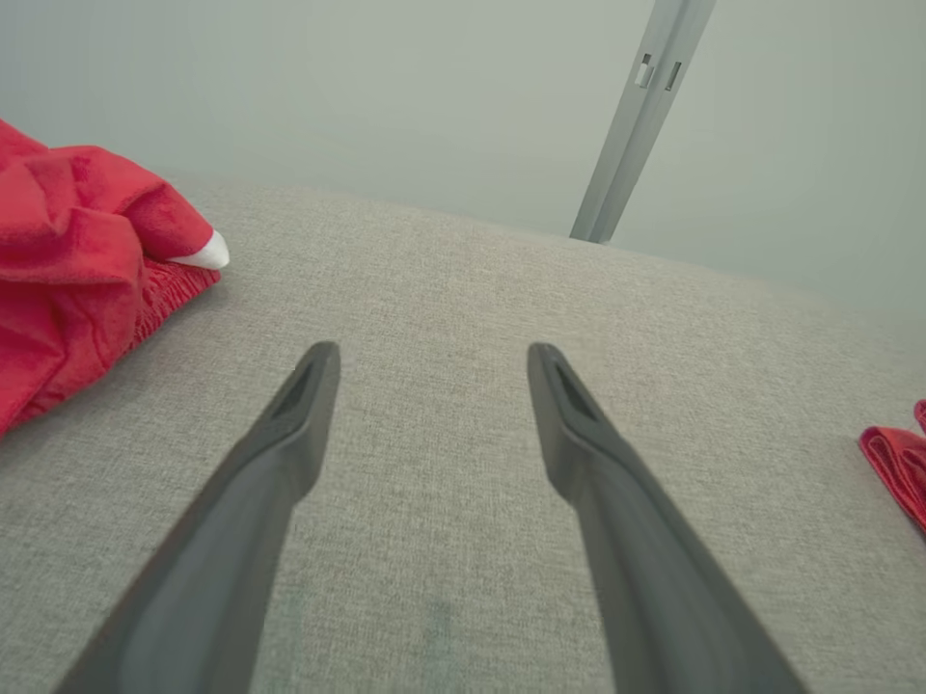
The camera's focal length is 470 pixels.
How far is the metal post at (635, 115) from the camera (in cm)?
66.2
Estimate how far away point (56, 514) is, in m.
0.161
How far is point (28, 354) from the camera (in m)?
0.169
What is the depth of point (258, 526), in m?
0.070
